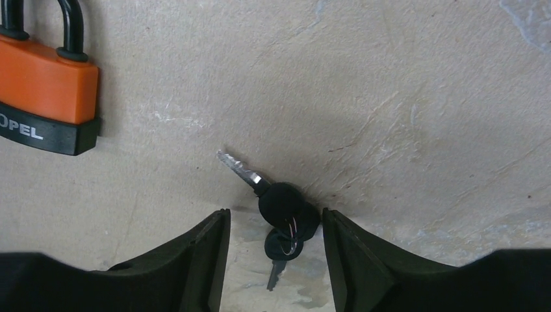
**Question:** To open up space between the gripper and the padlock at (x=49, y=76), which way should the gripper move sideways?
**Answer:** Right

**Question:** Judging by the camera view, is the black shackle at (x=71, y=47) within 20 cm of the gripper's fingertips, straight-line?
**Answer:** Yes

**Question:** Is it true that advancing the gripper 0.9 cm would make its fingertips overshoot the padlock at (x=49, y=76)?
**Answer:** No

